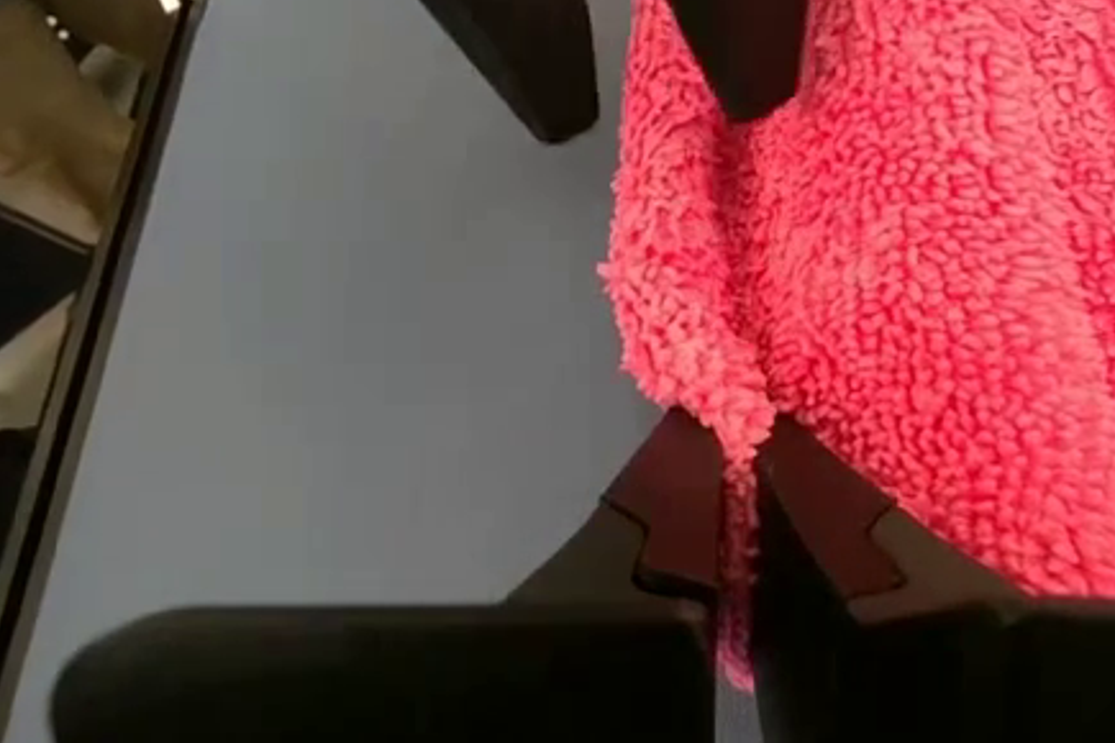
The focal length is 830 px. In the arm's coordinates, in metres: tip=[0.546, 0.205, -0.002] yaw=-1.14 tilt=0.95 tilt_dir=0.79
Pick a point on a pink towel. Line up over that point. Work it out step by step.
Pink towel: pixel (1003, 334)
Where the gripper would land: (717, 437)
Error right in the image ≈ 0.037 m
Error up in the image ≈ 0.007 m
Image right, in the arm's axes = (cos(yaw), sin(yaw)) = (cos(-1.14), sin(-1.14)) = (0.418, -0.909)
Image up, in the arm's axes = (-sin(yaw), cos(yaw)) = (0.909, 0.418)
Move = error right × image right + error up × image up = 0.037 × (0.418, -0.909) + 0.007 × (0.909, 0.418) = (0.022, -0.031) m
New position = tip + move = (0.546, 0.205) + (0.022, -0.031) = (0.568, 0.174) m
Length of the move = √(0.022² + (-0.031)²) = 0.038 m
Lined up already (within 0.02 m)? 0.038 ≥ 0.02, so no
